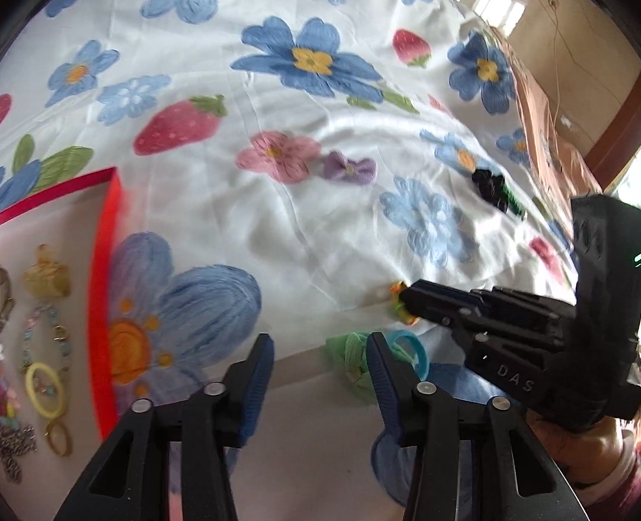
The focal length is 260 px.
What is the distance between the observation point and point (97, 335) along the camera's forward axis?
0.333ft

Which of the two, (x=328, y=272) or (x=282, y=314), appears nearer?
(x=282, y=314)

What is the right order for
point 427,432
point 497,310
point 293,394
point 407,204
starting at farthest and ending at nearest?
point 407,204
point 497,310
point 293,394
point 427,432

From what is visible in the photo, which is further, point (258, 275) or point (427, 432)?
point (258, 275)

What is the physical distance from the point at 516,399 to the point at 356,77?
51.9 cm

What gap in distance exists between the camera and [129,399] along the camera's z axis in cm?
10.1

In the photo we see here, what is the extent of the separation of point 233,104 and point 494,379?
0.35 metres

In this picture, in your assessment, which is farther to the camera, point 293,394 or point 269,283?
point 269,283

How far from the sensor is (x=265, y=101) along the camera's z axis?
278mm

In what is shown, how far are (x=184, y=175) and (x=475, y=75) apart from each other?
75.4 cm

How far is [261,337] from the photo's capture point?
112 millimetres

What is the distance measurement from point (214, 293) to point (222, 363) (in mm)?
44

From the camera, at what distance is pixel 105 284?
129 mm

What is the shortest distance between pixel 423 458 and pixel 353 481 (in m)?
0.09

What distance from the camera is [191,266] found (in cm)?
15.7

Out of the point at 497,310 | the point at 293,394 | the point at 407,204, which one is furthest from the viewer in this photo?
the point at 407,204

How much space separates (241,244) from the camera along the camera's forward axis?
17.5cm

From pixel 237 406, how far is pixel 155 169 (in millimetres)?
229

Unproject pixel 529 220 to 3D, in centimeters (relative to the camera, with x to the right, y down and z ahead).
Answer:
(35.0, -7.2, 33.4)

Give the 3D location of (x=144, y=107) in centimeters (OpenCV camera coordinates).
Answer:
(-23.1, -20.7, 24.5)

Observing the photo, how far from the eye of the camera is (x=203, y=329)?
0.14 metres

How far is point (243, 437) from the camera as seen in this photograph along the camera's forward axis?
63 millimetres

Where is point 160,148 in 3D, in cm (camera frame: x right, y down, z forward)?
(-16.4, -11.8, 21.7)
